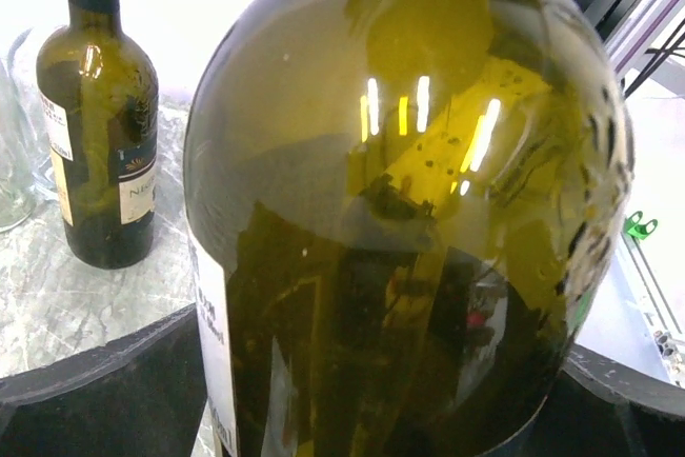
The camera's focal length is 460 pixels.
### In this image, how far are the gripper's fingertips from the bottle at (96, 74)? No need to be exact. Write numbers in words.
Twenty-six centimetres

